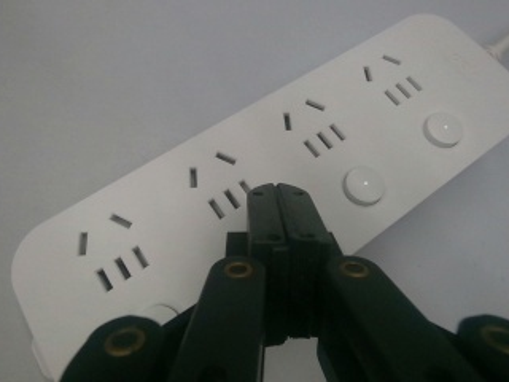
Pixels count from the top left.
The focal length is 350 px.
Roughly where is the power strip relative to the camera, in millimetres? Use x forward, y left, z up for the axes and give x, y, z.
(134, -54, 25)
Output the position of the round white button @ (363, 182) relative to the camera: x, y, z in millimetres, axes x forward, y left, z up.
(123, -45, 3)
